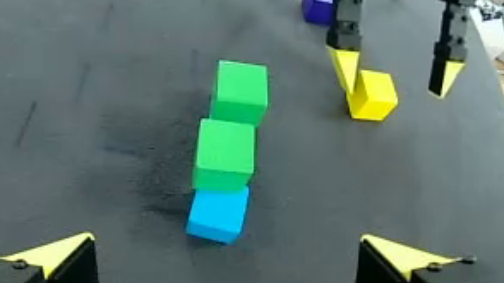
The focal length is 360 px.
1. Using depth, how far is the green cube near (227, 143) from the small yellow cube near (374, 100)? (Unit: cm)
14.3 centimetres
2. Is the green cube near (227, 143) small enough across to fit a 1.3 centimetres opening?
no
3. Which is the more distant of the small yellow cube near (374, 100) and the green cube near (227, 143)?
the small yellow cube
